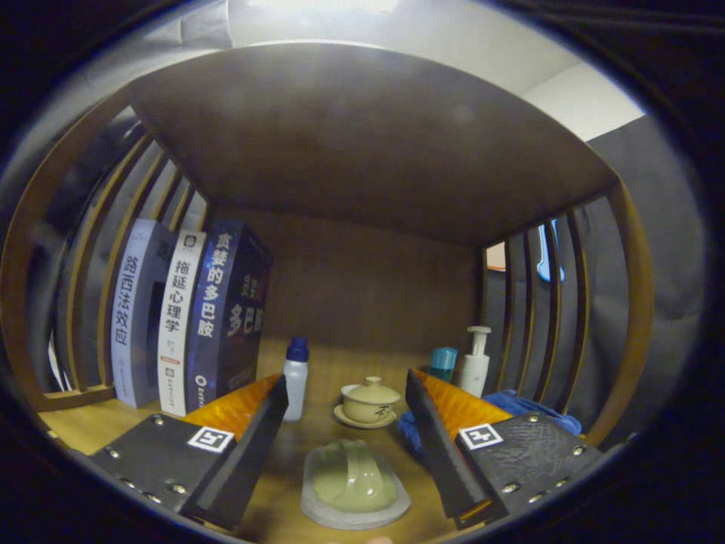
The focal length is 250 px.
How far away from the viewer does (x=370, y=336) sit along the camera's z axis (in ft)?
1.308

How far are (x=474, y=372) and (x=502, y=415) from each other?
0.303 metres

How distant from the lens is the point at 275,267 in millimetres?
397

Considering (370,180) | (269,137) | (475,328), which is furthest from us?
(475,328)

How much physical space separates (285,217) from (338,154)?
205 mm

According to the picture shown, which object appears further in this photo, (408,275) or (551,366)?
(408,275)

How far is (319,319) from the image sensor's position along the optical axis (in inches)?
15.34

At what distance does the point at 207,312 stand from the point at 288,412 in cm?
17.8

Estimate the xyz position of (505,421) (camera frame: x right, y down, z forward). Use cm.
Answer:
(5.6, 6.4, 6.5)

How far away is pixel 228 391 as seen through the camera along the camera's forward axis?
225 mm

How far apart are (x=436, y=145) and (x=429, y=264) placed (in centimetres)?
27.5

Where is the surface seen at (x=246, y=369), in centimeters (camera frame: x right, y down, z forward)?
(-16.1, 15.4, 29.2)

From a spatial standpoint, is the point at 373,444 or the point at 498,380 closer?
the point at 373,444

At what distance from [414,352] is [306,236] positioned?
0.301 m

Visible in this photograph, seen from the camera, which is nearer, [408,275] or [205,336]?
[205,336]

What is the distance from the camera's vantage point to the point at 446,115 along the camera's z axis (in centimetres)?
17.2

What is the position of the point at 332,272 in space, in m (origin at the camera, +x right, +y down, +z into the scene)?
(-0.050, 0.001, 0.414)

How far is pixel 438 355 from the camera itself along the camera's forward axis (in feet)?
1.096

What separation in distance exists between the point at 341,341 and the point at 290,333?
0.279ft

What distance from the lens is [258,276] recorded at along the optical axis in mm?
322

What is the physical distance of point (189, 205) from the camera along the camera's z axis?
29.5 centimetres

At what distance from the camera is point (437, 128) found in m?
0.192

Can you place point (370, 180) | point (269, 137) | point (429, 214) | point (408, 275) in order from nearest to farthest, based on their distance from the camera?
point (269, 137) < point (370, 180) < point (429, 214) < point (408, 275)
